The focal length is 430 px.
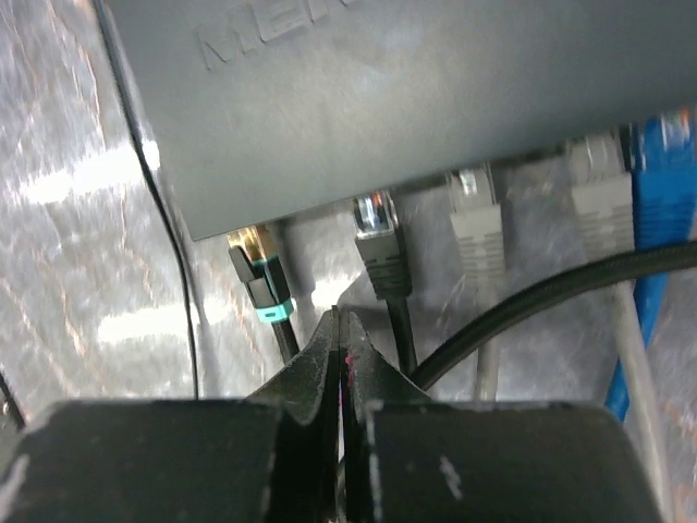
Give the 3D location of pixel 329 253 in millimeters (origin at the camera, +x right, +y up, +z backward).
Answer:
(-6, 3, -149)

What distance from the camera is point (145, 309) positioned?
0.183 metres

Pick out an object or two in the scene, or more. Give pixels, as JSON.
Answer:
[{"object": "teal band", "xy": [274, 313]}, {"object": "blue cable", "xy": [653, 142]}]

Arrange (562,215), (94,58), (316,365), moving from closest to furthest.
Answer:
(316,365) → (562,215) → (94,58)

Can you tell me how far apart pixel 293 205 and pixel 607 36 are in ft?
0.282

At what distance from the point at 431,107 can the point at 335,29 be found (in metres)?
0.032

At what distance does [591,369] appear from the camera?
13.3cm

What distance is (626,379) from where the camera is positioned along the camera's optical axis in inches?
4.89

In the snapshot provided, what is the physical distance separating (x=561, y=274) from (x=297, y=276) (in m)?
0.086

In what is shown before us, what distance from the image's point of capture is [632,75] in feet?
0.312

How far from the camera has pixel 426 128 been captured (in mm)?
109

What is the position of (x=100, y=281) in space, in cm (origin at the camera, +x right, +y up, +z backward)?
(-10.8, -0.8, -18.6)

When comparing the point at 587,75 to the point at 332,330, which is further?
the point at 332,330

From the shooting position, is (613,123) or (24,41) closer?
(613,123)

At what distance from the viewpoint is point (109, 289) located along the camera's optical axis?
0.186 metres

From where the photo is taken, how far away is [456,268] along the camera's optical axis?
0.136 metres

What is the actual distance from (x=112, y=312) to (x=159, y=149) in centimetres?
9.4

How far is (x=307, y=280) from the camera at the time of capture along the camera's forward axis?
6.10 inches
